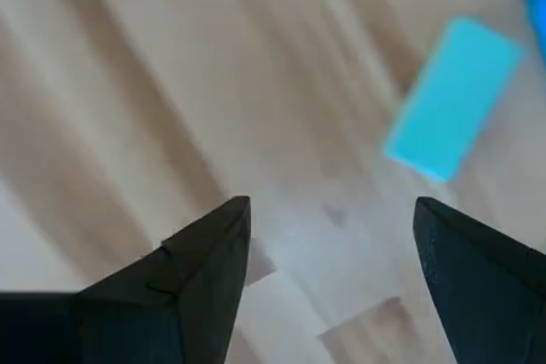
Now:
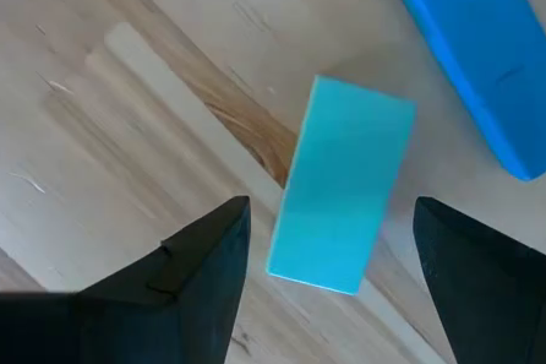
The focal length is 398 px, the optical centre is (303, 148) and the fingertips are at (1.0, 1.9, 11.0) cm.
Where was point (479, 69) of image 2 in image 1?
out of view
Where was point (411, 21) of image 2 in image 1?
out of view
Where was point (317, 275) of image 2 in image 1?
[425, 159]
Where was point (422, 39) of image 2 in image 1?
[527, 7]
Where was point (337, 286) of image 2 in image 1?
[438, 170]
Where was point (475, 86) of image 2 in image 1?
out of view
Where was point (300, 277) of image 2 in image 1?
[411, 159]
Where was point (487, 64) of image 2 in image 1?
out of view
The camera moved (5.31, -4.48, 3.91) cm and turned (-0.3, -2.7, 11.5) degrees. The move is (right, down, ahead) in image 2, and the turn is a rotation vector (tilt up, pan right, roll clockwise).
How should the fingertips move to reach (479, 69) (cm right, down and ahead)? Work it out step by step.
Match in image 1: out of view, so can't triangulate
Estimated depth: about 10.5 cm
Right of the camera = (x - centre x) * depth / focal length = (479 - 303) * 10.5 / 398 = 4.6 cm
Down from the camera = (y - centre y) * depth / focal length = (69 - 148) * 10.5 / 398 = -2.1 cm
From the fingertips = (right, down, depth) - fingertips = (4.6, -2.1, 10.5) - (1.0, 1.9, 11.0) = (3.6, -4.0, -0.5) cm
Would closing now pinch that exact spot? no
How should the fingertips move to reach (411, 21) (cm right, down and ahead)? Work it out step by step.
Match in image 1: out of view, so can't triangulate
Estimated depth: about 11.4 cm
Right of the camera = (x - centre x) * depth / focal length = (411 - 303) * 11.4 / 398 = 3.1 cm
Down from the camera = (y - centre y) * depth / focal length = (21 - 148) * 11.4 / 398 = -3.6 cm
From the fingertips = (right, down, depth) - fingertips = (3.1, -3.6, 11.4) - (1.0, 1.9, 11.0) = (2.1, -5.5, 0.4) cm
Would closing now pinch that exact spot? no
